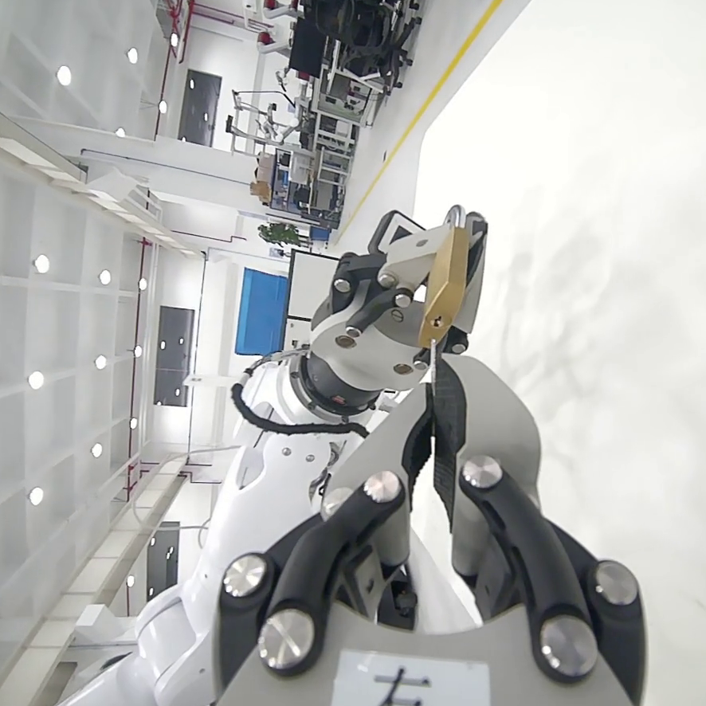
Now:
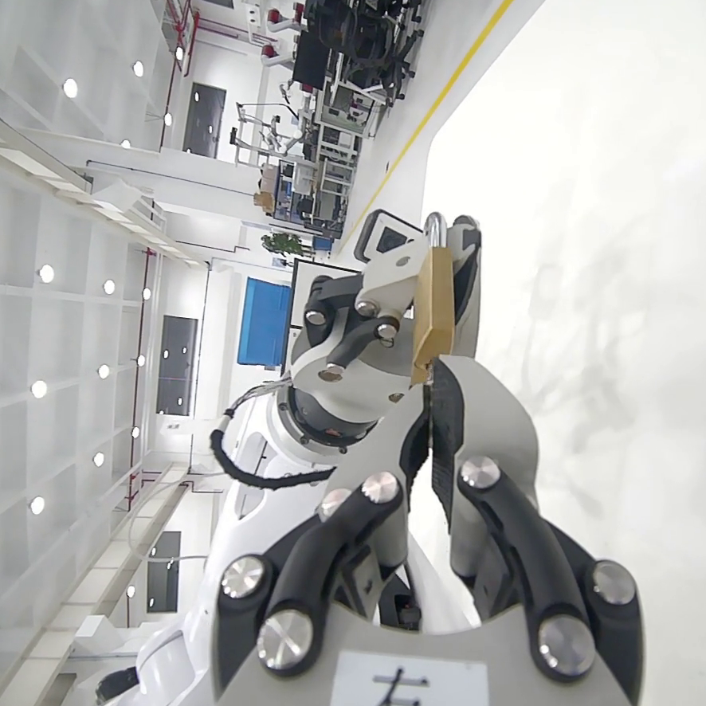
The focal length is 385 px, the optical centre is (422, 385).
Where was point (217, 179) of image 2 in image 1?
[213, 168]
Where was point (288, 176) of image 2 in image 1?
[285, 165]
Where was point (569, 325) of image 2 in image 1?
[542, 315]
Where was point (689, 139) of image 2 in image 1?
[645, 145]
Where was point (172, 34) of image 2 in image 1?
[167, 20]
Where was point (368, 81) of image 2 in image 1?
[365, 69]
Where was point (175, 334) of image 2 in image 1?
[172, 324]
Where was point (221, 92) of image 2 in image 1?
[217, 79]
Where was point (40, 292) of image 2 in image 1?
[35, 282]
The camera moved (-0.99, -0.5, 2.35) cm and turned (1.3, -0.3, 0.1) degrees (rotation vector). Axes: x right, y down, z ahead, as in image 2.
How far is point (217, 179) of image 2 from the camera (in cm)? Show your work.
Match in image 1: (213, 168)
Lens distortion: too large to triangulate
Depth ≈ 441.6 cm
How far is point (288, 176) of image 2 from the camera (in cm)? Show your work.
Match in image 1: (285, 165)
Lens distortion: too large to triangulate
Depth ≈ 512.6 cm
